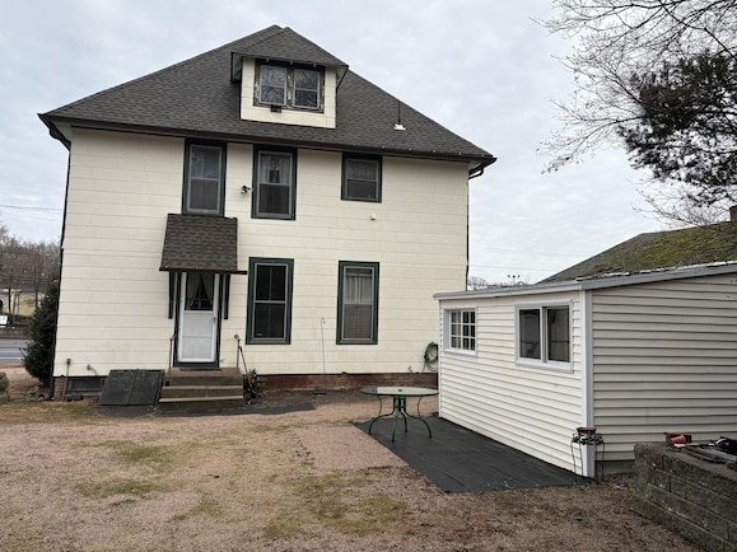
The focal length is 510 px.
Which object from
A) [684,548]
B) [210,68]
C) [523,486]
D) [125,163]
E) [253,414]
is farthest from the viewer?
[210,68]

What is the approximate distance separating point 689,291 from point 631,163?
174cm

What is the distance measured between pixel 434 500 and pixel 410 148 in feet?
29.2

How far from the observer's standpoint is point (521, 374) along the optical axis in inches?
258

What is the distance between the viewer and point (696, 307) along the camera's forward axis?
569 cm

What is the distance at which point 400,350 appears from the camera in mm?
12045

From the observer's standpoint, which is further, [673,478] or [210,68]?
[210,68]

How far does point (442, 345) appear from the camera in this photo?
351 inches

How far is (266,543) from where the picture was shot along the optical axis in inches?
148

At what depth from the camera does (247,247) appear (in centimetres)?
1128

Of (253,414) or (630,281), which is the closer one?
(630,281)

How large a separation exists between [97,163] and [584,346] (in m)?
10.0

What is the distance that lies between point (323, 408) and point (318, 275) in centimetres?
326

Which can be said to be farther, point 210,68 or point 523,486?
point 210,68

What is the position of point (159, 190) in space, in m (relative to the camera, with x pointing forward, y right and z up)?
(10.93, -4.47, 1.84)

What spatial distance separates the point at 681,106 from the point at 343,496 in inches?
185

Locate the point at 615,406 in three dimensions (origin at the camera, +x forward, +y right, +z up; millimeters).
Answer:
(5417, 2659, -1403)

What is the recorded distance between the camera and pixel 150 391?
10006mm

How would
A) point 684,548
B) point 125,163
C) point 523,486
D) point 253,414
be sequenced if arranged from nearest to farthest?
point 684,548
point 523,486
point 253,414
point 125,163

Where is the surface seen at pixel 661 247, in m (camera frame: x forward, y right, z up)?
(13.87, 8.10, 0.79)

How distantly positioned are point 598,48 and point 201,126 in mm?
8509

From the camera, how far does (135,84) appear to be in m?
11.7

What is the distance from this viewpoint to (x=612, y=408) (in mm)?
5410
